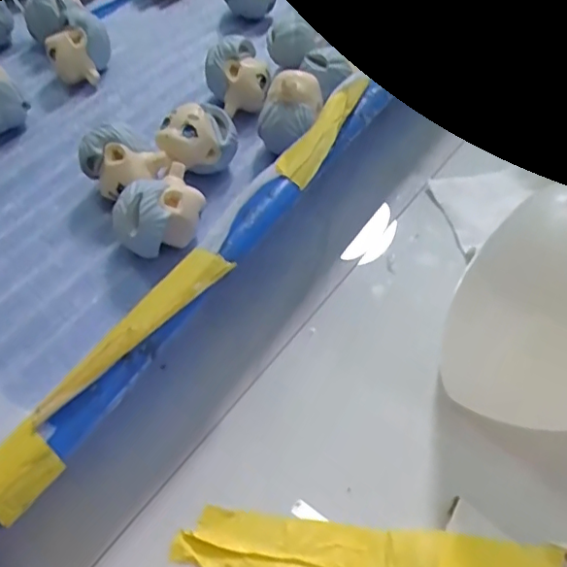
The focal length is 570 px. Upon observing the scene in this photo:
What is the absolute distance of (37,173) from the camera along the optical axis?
0.202m

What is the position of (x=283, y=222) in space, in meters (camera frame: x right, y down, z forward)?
(0.000, -0.018, 0.166)

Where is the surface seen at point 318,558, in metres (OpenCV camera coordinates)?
(0.008, 0.063, 0.130)

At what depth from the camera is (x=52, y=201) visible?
0.198 metres

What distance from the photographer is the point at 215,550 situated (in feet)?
0.430

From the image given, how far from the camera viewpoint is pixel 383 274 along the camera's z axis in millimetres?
179

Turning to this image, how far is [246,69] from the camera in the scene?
211 millimetres

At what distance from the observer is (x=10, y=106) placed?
0.679 ft

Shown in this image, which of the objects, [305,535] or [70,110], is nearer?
[305,535]

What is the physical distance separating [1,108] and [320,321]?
0.139 meters

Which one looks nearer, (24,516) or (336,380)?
(24,516)

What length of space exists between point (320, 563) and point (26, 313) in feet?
0.357

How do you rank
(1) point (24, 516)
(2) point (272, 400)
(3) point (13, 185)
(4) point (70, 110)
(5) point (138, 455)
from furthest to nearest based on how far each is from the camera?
(4) point (70, 110) > (3) point (13, 185) > (2) point (272, 400) > (5) point (138, 455) > (1) point (24, 516)

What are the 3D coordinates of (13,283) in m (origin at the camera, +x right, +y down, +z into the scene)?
(-0.084, 0.000, 0.176)

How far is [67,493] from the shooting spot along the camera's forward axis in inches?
4.77

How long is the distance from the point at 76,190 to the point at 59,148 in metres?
0.021

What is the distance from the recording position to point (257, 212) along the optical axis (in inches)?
6.18

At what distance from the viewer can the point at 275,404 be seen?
6.21 inches

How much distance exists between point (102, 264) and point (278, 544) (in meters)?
0.098

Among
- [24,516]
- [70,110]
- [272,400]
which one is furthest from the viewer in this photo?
[70,110]

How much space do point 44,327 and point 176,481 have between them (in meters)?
0.061

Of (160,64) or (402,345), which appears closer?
(402,345)

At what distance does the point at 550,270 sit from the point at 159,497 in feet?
0.338
